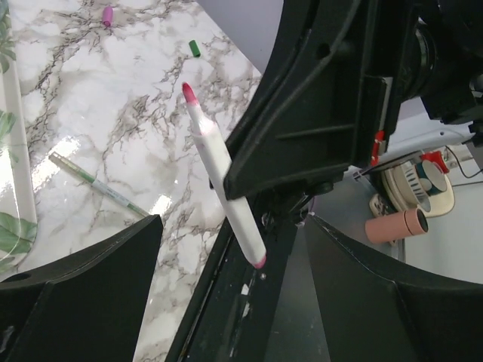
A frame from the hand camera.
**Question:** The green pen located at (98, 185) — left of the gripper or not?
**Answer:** yes

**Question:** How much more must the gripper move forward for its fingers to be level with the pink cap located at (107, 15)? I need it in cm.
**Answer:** roughly 39.9 cm

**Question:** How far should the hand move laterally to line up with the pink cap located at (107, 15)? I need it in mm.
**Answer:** left 199 mm

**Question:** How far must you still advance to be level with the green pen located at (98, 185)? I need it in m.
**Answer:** roughly 0.145 m

